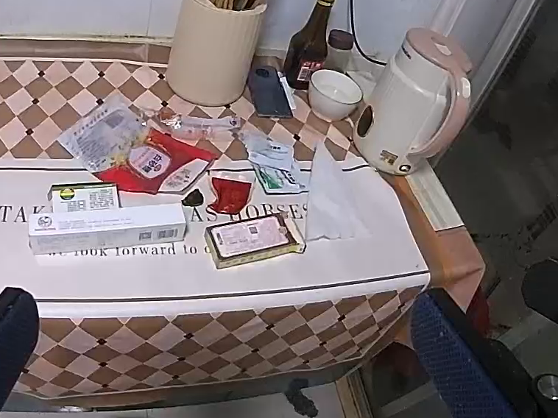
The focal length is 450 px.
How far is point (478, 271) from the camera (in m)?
0.711
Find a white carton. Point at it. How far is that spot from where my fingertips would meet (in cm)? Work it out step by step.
Where the fingertips would meet: at (221, 275), depth ≈ 13.1 cm
White carton: at (151, 224), depth ≈ 59.7 cm
Forward = object depth - fingertip depth = 59.7 - 13.1 = 46.6 cm
Right of the fingertips ≈ -9.6 cm
Down from the fingertips ≈ 5.5 cm
Straight-line distance = sqrt(forward^2 + right^2 + down^2) = sqrt(46.6^2 + (-9.6)^2 + 5.5^2) = 47.9 cm
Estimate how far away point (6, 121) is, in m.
0.719
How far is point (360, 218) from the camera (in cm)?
73.1
